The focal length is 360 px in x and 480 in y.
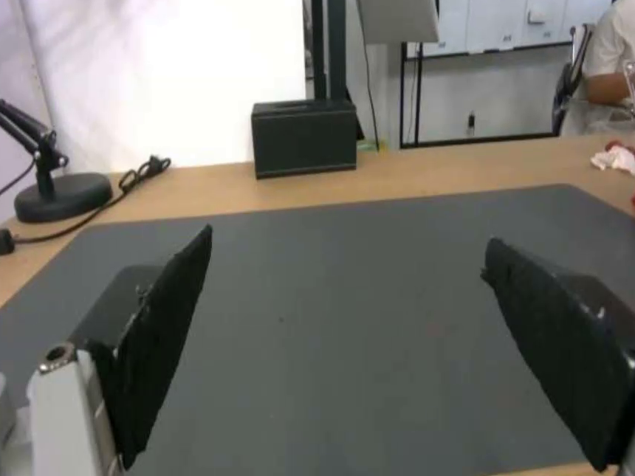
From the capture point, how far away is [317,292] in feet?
1.27

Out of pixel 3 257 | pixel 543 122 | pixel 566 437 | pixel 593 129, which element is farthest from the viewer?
pixel 543 122

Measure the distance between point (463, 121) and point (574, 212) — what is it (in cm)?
281.2

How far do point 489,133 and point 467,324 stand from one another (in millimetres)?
3194

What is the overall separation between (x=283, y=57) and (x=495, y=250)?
710 mm

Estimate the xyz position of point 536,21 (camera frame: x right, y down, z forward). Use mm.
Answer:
(1658, -1234, 2727)

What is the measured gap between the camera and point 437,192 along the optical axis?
0.60 metres

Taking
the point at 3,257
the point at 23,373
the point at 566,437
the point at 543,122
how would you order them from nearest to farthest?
the point at 566,437
the point at 23,373
the point at 3,257
the point at 543,122

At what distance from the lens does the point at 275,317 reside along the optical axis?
1.166ft

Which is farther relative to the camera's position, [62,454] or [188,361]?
[188,361]

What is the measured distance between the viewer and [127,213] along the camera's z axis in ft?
1.96

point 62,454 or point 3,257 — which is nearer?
point 62,454

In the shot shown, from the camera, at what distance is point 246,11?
72.8 centimetres

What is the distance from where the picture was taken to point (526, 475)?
220 mm

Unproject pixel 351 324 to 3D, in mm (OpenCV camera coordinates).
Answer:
(32, 62, 343)

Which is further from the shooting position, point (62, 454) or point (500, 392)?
point (500, 392)

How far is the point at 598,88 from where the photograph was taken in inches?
69.25

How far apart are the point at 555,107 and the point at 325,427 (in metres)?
2.48

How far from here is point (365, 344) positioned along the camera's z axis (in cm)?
32.2

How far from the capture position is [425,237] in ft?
1.55

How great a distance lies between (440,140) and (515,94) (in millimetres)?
684

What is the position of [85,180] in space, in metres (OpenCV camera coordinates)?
(-0.430, -0.080, 0.663)

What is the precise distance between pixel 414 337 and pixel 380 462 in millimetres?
111
